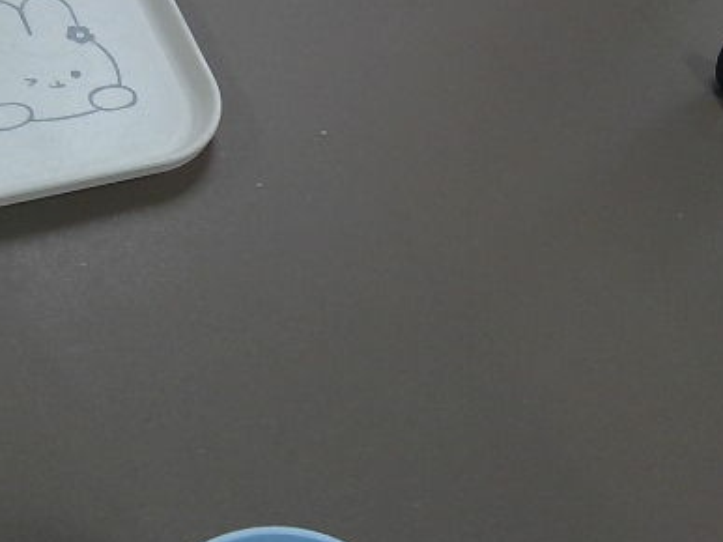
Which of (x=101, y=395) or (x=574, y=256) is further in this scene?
(x=574, y=256)

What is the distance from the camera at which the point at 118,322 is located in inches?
11.44

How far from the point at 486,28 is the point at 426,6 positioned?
3.2cm

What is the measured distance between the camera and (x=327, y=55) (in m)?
0.386

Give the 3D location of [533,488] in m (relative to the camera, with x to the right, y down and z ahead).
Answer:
(0.061, 0.077, 0.316)

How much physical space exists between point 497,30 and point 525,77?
0.099 ft

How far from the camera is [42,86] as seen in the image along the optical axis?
324 millimetres

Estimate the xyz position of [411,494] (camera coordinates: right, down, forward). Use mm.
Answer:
(17, 76, 298)

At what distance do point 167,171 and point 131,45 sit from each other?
0.061 metres

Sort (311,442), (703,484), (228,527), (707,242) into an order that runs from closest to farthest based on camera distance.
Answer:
(228,527)
(311,442)
(703,484)
(707,242)

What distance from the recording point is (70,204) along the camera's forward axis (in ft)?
1.002

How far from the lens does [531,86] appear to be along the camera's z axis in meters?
0.422

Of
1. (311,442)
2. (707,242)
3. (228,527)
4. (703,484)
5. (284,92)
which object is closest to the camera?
(228,527)

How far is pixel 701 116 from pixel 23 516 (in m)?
0.372

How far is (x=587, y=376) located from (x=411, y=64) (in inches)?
6.31

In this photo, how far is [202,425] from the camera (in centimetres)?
28.4

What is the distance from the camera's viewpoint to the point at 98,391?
27.7 centimetres

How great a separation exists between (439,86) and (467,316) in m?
0.117

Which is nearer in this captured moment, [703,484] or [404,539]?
[404,539]

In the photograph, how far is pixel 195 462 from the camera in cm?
27.7

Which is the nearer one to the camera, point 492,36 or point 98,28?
point 98,28

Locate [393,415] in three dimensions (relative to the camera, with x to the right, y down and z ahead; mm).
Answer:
(11, 51, 310)

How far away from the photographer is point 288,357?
0.307 m
